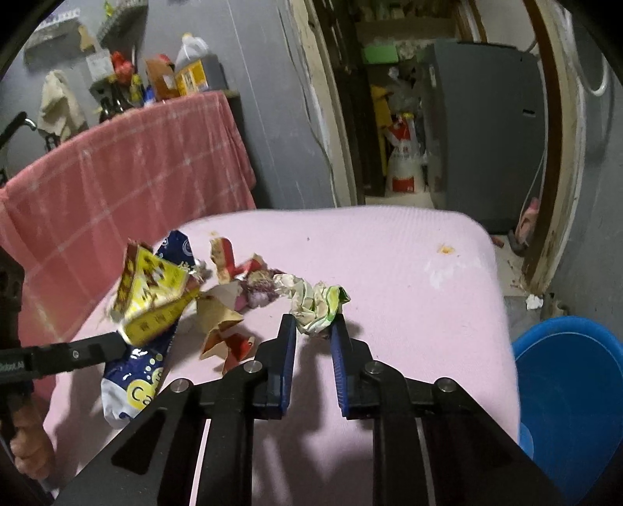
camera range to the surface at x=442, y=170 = 35 inches
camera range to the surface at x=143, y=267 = 5 inches
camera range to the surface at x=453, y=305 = 5 inches
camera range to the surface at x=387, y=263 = 7 inches
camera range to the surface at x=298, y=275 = 8 inches
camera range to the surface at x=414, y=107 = 45 inches
